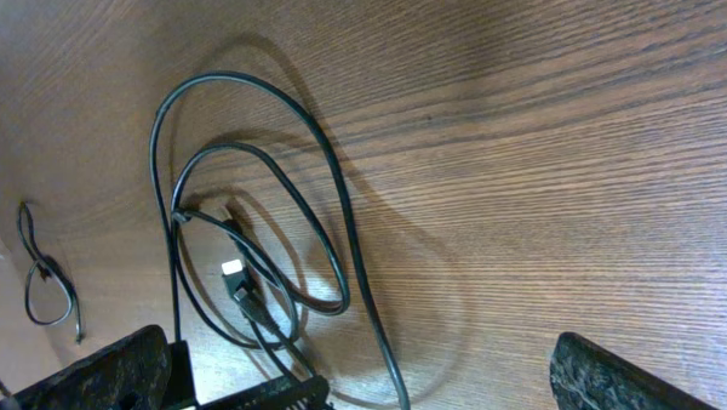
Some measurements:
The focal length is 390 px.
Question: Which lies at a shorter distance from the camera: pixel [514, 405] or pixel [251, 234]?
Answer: Pixel [514, 405].

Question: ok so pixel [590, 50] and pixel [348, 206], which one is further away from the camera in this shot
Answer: Pixel [348, 206].

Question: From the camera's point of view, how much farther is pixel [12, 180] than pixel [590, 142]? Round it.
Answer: Around 47 centimetres.

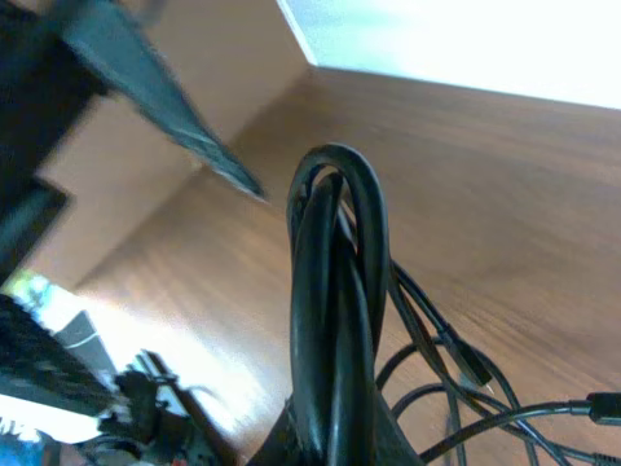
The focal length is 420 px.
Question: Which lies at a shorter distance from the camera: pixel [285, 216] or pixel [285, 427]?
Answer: Pixel [285, 427].

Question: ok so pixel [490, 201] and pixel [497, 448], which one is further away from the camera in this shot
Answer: Pixel [490, 201].

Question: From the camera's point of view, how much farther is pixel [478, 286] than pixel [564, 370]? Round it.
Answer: Around 10 centimetres.

